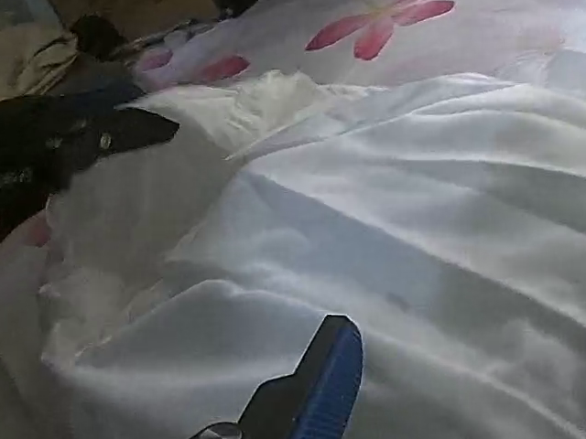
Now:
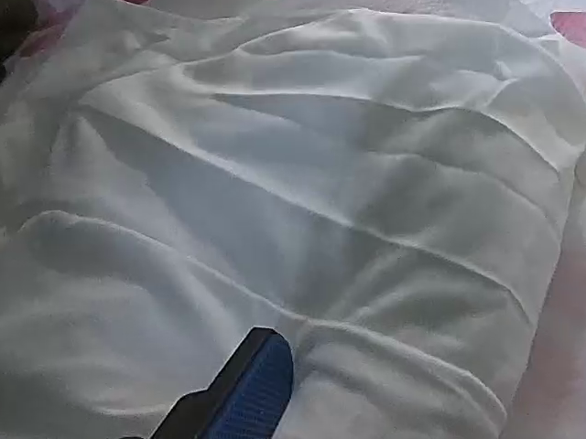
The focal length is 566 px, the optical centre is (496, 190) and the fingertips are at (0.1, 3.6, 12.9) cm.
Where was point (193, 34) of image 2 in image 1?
[291, 106]
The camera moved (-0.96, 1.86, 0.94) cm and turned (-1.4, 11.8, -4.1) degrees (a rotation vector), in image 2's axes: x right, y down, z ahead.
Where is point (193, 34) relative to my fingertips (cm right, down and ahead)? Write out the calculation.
In image 1: (291, 106)
Lens distortion: too large to triangulate
Depth ≈ 27.0 cm
Right of the camera ≈ -16.6 cm
Down from the camera ≈ -8.6 cm
From the fingertips = (right, down, depth) − fingertips = (-16.6, -8.6, 27.0) − (0.1, 3.6, 12.9) = (-16.7, -12.2, 14.1) cm
Would the fingertips close on that exact spot? no
